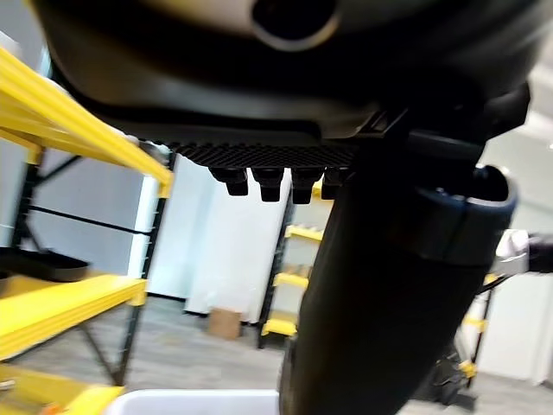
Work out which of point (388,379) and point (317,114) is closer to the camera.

Point (317,114) is the nearer one.

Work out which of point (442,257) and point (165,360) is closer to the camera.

Point (442,257) is the nearer one.

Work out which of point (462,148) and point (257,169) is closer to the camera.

Point (462,148) is the nearer one.

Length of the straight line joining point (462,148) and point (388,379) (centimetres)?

The distance is about 7.5 cm.

